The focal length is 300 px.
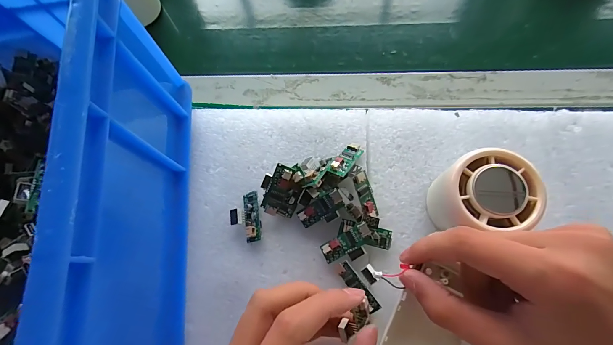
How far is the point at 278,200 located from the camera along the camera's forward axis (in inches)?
8.95

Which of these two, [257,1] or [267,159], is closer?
[267,159]

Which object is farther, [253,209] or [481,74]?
[481,74]

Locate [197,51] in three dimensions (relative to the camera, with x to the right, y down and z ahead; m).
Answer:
(-0.120, -0.134, 0.332)

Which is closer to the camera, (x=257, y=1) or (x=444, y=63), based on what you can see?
(x=444, y=63)

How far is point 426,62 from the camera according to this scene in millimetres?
313

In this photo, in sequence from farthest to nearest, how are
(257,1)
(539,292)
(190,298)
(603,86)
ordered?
(257,1) → (603,86) → (190,298) → (539,292)

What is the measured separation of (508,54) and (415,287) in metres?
0.27

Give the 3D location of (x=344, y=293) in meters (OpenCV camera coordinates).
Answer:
(0.021, 0.067, 0.167)

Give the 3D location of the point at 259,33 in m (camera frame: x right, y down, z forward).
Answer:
(-0.054, -0.157, 0.339)

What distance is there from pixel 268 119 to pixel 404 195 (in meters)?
0.13

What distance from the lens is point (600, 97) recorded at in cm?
28.4

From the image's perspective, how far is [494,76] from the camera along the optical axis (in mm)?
298

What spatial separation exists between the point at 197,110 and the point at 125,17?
0.09 meters

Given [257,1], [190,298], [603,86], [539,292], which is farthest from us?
[257,1]

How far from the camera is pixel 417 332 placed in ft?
0.66

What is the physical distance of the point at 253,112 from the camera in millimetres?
267

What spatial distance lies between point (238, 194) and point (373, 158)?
11.3cm

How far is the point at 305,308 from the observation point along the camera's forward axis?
15.9cm

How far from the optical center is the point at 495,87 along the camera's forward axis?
29.3 centimetres

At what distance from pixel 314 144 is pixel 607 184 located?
226mm

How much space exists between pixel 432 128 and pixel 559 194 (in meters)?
0.10

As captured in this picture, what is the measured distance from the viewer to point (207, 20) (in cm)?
102.1
